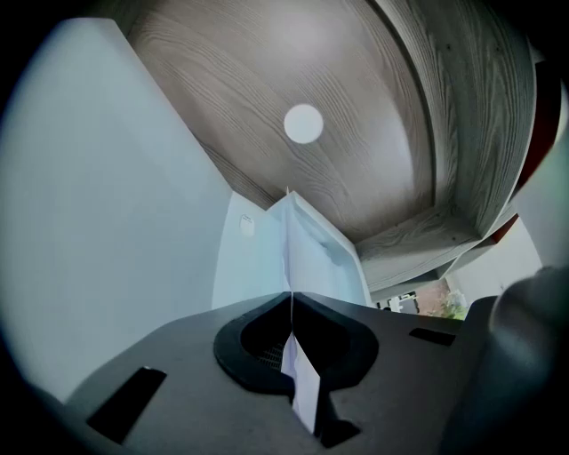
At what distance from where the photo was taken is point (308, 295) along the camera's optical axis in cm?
9.8

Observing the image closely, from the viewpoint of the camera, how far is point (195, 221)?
10.0 cm

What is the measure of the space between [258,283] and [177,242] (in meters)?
0.088

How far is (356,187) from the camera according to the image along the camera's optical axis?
21.2 cm

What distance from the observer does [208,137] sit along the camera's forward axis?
0.149 metres

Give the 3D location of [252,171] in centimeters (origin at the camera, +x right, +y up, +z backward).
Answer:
(-5.3, 8.5, -19.2)

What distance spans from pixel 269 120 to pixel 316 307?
19.9 centimetres

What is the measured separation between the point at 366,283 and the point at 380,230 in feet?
0.434

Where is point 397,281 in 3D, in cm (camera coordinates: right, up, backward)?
(23.0, -11.4, -22.4)

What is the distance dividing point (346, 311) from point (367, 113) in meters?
0.213

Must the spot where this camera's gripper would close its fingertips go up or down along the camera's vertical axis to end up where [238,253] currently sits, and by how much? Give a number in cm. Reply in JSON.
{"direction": "up", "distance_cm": 2.6}

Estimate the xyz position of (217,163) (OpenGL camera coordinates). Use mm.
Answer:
(-97, 89, -163)

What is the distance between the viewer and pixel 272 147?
16.7 centimetres

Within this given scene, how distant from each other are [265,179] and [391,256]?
0.308 metres

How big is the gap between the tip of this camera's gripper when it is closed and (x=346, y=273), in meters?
0.183

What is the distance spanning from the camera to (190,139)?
10.2 cm

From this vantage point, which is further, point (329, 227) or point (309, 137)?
point (329, 227)

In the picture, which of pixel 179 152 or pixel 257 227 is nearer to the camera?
pixel 179 152

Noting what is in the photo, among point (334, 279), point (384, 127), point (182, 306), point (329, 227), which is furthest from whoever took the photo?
point (334, 279)

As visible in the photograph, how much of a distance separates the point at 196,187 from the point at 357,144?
0.204 m

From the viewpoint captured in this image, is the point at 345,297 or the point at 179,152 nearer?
the point at 179,152

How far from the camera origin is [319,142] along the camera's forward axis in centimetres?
16.0

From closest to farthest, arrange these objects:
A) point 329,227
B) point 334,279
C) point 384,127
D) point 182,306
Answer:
1. point 182,306
2. point 384,127
3. point 329,227
4. point 334,279

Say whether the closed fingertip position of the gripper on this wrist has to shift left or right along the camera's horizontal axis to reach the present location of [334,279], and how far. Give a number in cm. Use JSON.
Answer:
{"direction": "right", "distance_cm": 8.5}

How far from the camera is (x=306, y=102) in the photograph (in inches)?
4.85

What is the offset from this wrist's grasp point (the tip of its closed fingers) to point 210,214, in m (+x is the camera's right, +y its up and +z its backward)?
(-0.083, 0.065, -0.009)

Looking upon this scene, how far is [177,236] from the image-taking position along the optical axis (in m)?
0.081
